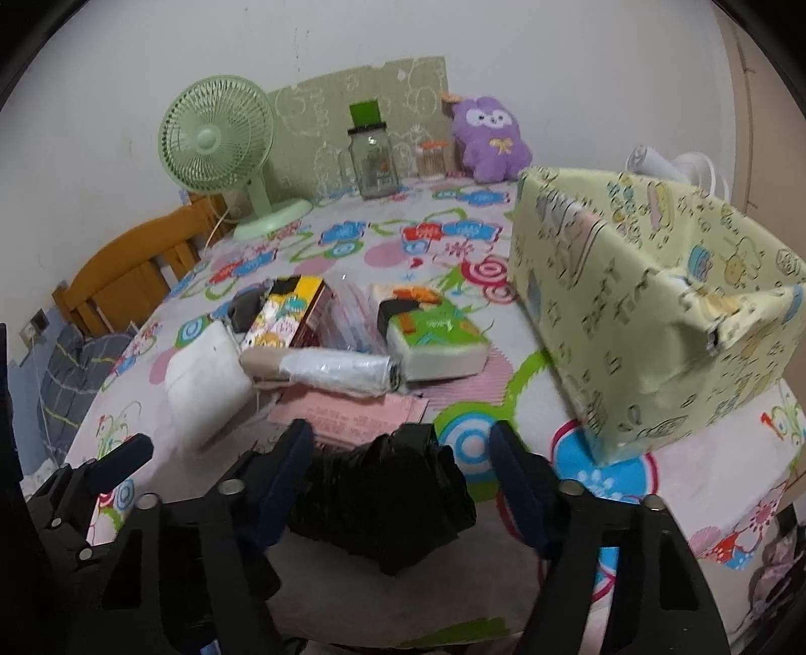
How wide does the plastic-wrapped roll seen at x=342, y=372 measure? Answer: 0.02 m.
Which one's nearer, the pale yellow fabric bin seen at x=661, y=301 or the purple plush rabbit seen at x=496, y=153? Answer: The pale yellow fabric bin.
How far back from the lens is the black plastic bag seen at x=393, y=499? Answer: 0.09 m.
